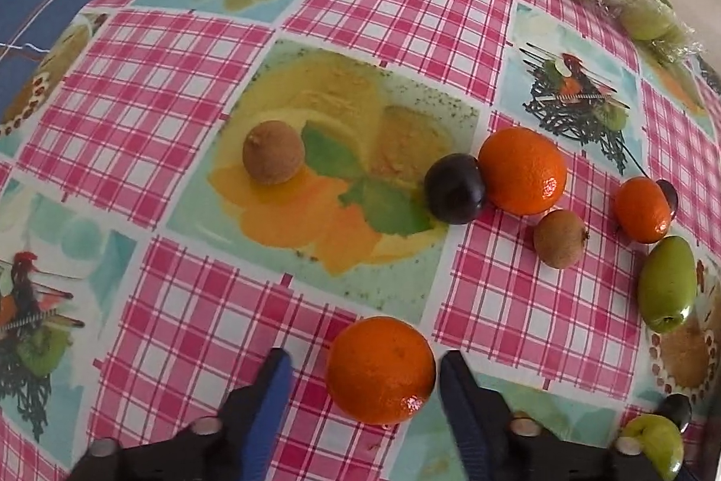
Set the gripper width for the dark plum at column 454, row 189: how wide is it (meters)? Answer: My estimate is 0.024 m.
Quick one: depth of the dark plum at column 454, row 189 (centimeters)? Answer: Around 13.2 cm.
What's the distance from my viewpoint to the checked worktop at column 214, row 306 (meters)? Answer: It's roughly 0.131 m from the lens.
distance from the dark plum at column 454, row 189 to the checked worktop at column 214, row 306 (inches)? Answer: About 4.0 in.
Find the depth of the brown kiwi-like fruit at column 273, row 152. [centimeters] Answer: 12.8 cm, roughly.
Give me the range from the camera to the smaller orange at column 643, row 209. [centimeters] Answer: Somewhere near 13.9 cm.
